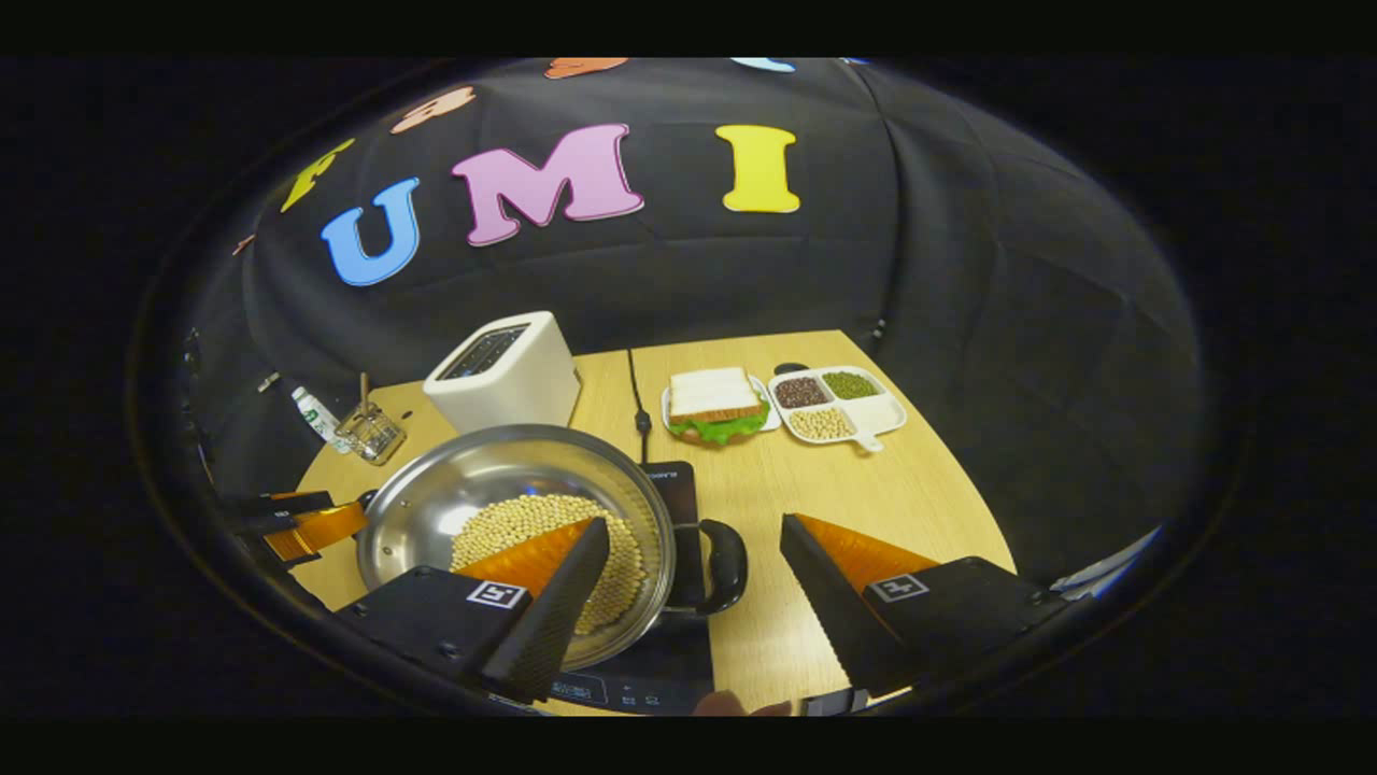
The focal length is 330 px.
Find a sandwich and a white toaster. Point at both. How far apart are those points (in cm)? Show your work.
Sandwich: pixel (719, 410), depth: about 35.6 cm
White toaster: pixel (504, 383), depth: about 29.3 cm
Difference across the image: about 22.5 cm
Depth difference = 35.6 - 29.3 = 6.3 cm
Total distance = sqrt(difference across the image^2 + depth difference^2) = sqrt(22.5^2 + 6.3^2) = 23.4 cm
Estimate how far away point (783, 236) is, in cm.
54.4
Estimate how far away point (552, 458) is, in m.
0.219
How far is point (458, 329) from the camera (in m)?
0.601
